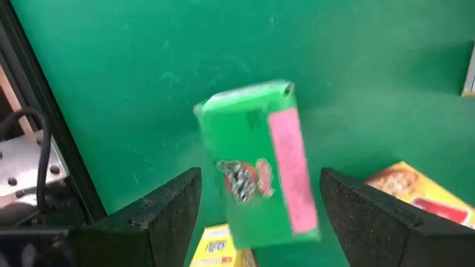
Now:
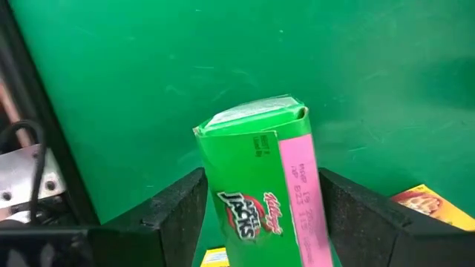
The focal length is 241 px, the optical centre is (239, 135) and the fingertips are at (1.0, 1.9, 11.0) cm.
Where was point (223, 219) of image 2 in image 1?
[222, 188]
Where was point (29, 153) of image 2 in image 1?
[33, 140]
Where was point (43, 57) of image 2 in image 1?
[42, 46]
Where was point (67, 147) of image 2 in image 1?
[69, 133]
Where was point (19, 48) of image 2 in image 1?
[19, 38]
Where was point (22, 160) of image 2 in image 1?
[26, 146]
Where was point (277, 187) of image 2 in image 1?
[268, 155]
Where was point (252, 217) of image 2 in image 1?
[248, 181]
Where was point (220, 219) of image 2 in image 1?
[218, 188]
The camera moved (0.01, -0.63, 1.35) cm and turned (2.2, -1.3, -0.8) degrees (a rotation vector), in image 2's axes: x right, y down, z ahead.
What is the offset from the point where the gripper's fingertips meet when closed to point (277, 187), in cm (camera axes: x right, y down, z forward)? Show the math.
In image 1: (268, 155)
Lens distortion: small
Corrected for the turn = (268, 155) rotated by (-2.2, 1.3, 0.8) degrees = (273, 165)
Parallax in y = 165 - 187 = -22 px
Pixels from centre = 165 - 135 = 30 px
Depth = (focal length · move down - pixels from centre · move ahead) / parallax = (241 · (-0.63) - 30 · 1.35) / (-22) = (-151.83 - 40.5) / (-22) = -192.33 / (-22) = 8.7 cm
Right of the camera = (x - centre x) · depth / focal length = (277 - 239) · 8.7 / 241 = 1.4 cm
Down from the camera = (y - centre y) · depth / focal length = (187 - 135) · 8.7 / 241 = 1.9 cm
Offset = (right, down, depth) - fingertips = (1.4, 1.9, 8.7) - (1.0, 1.9, 11.0) = (0.4, 0.0, -2.3) cm
Is that point where the fingertips would close? yes
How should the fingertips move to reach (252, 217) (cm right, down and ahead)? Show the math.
In image 1: (248, 181)
Lens distortion: small
Corrected for the turn = (248, 181) rotated by (-2.2, 1.3, 0.8) degrees = (253, 191)
Parallax in y = 191 - 217 = -26 px
Pixels from centre = 191 - 135 = 56 px
Depth = (focal length · move down - pixels from centre · move ahead) / parallax = (241 · (-0.63) - 56 · 1.35) / (-26) = (-151.83 - 75.6) / (-26) = -227.43 / (-26) = 8.7 cm
Right of the camera = (x - centre x) · depth / focal length = (252 - 239) · 8.7 / 241 = 0.5 cm
Down from the camera = (y - centre y) · depth / focal length = (217 - 135) · 8.7 / 241 = 3.0 cm
Offset = (right, down, depth) - fingertips = (0.5, 3.0, 8.7) - (1.0, 1.9, 11.0) = (-0.5, 1.1, -2.3) cm
Is that point where the fingertips would close? yes
